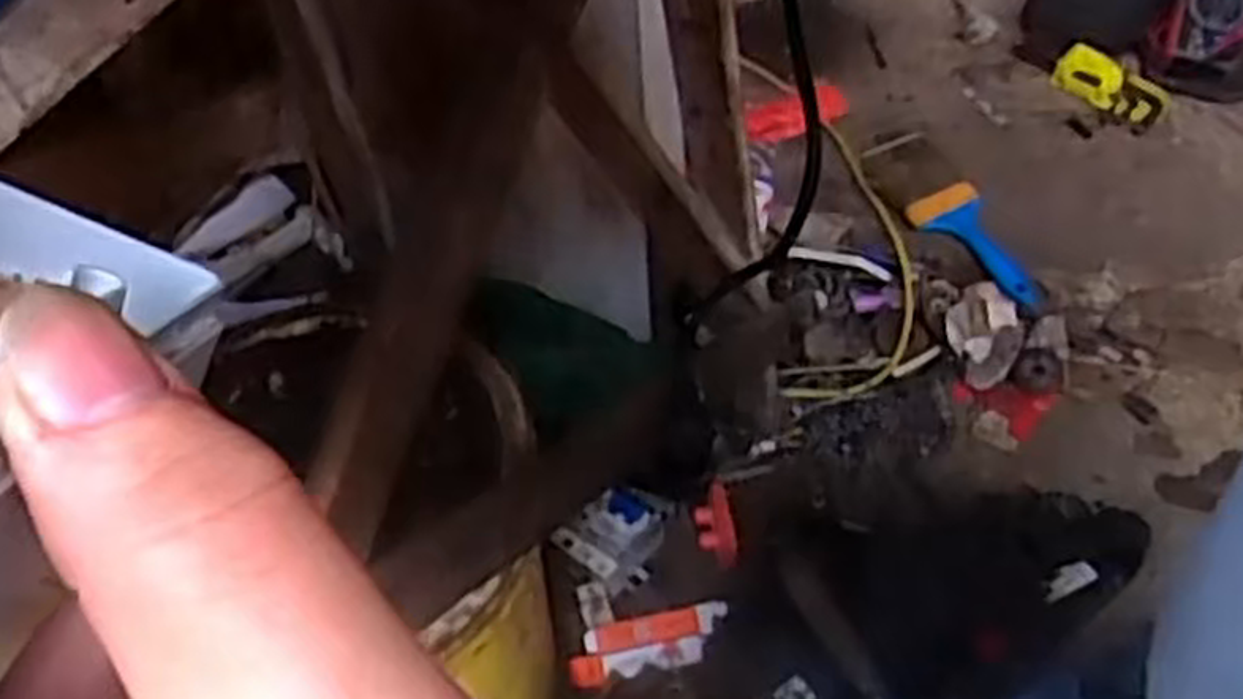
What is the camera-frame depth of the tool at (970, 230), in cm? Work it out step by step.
Edges: (910, 202), (1042, 302)
Real size across the line of sight ≈ 15.4 cm
Size in pixels = √((1042 - 910)² + (302 - 202)²) = 166 px
Focal length ≈ 1230 px
Depth = focal length × real size / size in pixels = 1230 × 15.4 / 166 = 114.1 cm
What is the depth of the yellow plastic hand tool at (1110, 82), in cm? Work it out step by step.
Edges: (1059, 57), (1158, 121)
Real size across the line of sight ≈ 11.9 cm
Size in pixels = √((1158 - 1059)² + (121 - 57)²) = 118 px
Depth = focal length × real size / size in pixels = 1230 × 11.9 / 118 = 124.0 cm
